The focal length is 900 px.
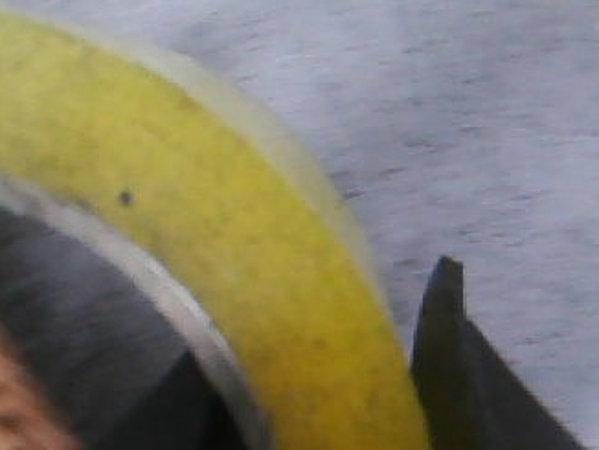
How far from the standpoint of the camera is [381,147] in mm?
275

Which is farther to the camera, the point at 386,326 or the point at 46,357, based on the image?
the point at 46,357

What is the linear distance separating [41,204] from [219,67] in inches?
8.18

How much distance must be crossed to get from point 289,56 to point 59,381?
0.123 metres

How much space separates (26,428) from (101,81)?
0.147 m

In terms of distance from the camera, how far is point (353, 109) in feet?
0.914

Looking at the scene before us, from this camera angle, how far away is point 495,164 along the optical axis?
26.8 cm

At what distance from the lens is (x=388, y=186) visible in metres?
0.273

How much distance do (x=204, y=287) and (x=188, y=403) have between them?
0.042 feet

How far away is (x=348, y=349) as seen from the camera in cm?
9.3

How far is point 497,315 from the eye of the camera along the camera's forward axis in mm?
262

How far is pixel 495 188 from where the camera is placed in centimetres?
26.7

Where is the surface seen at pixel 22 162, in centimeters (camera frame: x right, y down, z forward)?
(-2.6, -0.6, 8.7)

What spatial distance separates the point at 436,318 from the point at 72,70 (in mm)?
59

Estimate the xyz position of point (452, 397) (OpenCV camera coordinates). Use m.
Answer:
(0.017, 0.019, 0.101)

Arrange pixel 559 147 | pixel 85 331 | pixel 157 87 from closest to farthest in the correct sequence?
pixel 157 87, pixel 559 147, pixel 85 331

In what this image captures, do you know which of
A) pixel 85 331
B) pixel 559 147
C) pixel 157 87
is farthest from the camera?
pixel 85 331

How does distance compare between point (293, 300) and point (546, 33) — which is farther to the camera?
point (546, 33)

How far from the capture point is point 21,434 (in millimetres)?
215

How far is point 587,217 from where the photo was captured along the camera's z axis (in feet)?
0.854

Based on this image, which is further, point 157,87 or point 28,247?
point 28,247

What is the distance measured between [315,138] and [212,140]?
19.3 centimetres

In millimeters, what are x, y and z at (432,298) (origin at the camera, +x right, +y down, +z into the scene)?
(19, 10, 127)
